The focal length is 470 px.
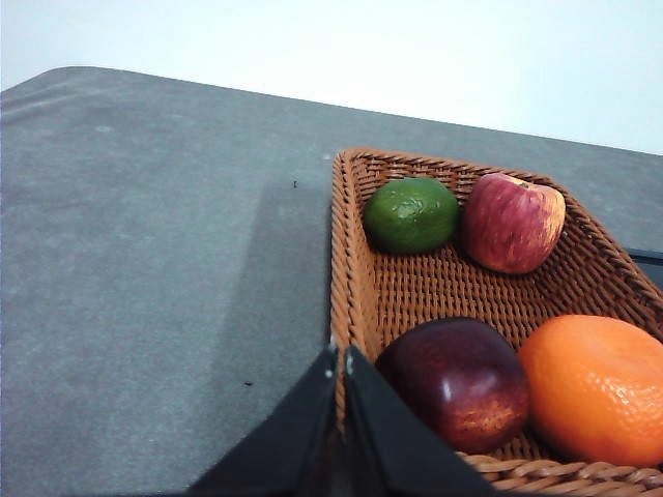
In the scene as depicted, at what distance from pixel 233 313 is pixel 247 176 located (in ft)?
0.66

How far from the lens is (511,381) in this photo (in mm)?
197

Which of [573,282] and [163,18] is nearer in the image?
[573,282]

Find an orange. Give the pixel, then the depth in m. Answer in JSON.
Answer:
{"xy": [599, 389], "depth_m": 0.204}

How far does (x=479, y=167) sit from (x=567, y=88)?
396 mm

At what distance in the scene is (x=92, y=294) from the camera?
0.964ft

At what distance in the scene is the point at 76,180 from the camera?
15.92 inches

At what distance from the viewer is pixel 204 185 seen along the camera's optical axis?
0.43m

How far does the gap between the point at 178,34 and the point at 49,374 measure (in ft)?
1.82

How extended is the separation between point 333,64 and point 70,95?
1.116 feet

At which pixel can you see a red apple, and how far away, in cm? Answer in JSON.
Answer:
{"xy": [513, 222], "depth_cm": 32.7}

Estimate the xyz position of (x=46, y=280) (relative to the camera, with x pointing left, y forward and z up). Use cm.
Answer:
(18.7, 29.7, -2.0)

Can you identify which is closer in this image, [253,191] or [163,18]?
[253,191]

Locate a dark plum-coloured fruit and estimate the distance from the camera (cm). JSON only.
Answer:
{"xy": [457, 381], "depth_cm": 19.2}

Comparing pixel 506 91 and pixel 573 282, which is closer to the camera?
pixel 573 282

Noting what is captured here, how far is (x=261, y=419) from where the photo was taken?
0.24 meters

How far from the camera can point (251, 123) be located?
0.59 meters

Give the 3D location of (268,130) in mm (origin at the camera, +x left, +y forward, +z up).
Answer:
(94, 580, 144)

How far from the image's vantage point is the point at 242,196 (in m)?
0.43

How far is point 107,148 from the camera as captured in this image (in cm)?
46.5
